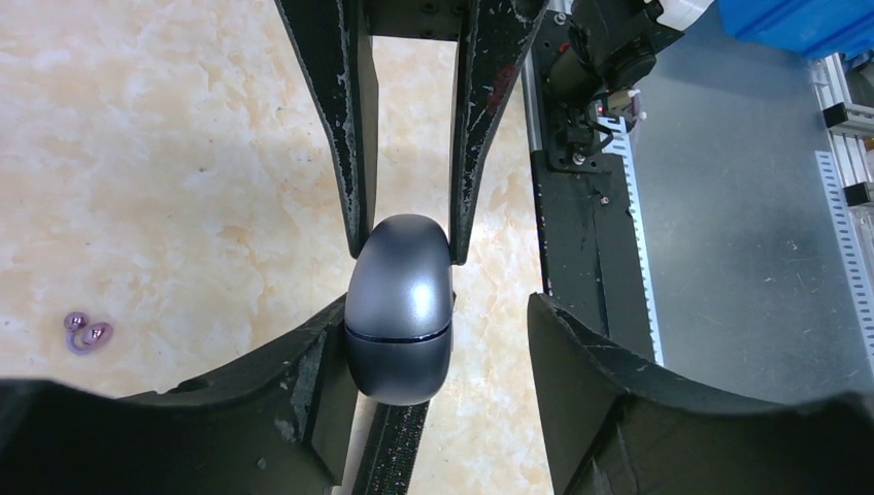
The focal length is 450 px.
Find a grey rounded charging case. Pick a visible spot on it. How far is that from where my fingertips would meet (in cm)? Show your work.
Where the fingertips would meet: at (444, 305), depth ≈ 14.9 cm
Grey rounded charging case: at (399, 298), depth ≈ 10.5 cm
Ahead = object depth - fingertip depth = 10.5 - 14.9 = -4.4 cm
Right of the fingertips ≈ -1.1 cm
Down from the fingertips ≈ -0.7 cm
Distance = √(ahead² + right² + down²) = √((-4.4)² + (-1.1)² + (-0.7)²) = 4.6 cm
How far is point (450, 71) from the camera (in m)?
0.458
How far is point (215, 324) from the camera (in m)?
0.331
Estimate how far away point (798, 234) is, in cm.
58.2
